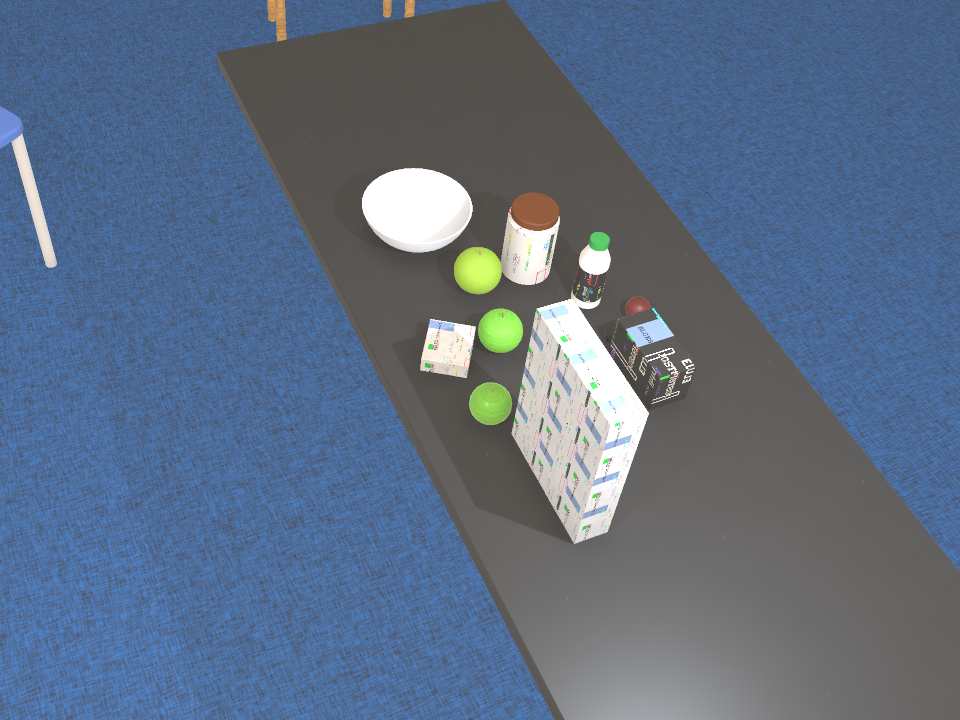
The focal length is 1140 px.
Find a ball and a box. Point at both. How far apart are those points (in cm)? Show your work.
Ball: pixel (636, 305), depth ≈ 178.5 cm
Box: pixel (652, 358), depth ≈ 166.4 cm
Gap in the image plane ≈ 8.4 cm
Depth gap = 178.5 - 166.4 = 12.1 cm
Distance = √(gap in the image plane² + depth gap²) = √(8.4² + 12.1²) = 14.7 cm
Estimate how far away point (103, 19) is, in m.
3.659
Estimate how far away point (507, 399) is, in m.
1.626
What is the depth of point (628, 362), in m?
1.716
